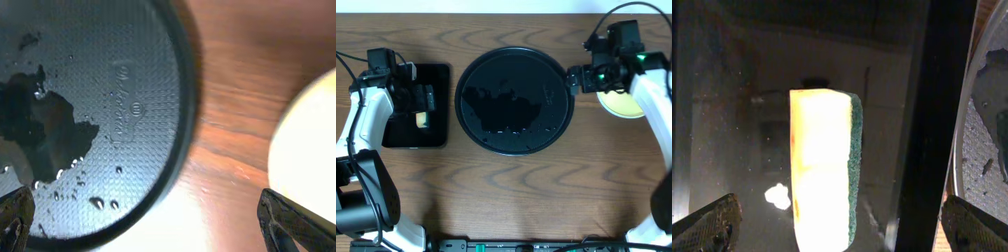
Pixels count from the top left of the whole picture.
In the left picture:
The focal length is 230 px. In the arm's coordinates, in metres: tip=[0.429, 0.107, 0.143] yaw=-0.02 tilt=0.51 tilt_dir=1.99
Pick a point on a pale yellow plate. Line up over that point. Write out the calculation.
Pale yellow plate: at (326, 140)
Spot straight below the gripper: (175, 163)
Gap right in the image ≈ 0.132 m
Gap up in the image ≈ 0.025 m
Image right, in the arm's axes = (cos(yaw), sin(yaw)) = (cos(-0.02), sin(-0.02)) = (1.000, -0.020)
Image up, in the arm's axes = (-sin(yaw), cos(yaw)) = (0.020, 1.000)
Move = gap right · image right + gap up · image up = 0.132 · (1.000, -0.020) + 0.025 · (0.020, 1.000) = (0.133, 0.022) m
Target = tip + move = (0.429, 0.107) + (0.133, 0.022) = (0.562, 0.129) m
Distance to move = √(0.133² + 0.022²) = 0.135 m
Lined up to begin with (within 0.02 m)? 0.135 ≥ 0.02, so no
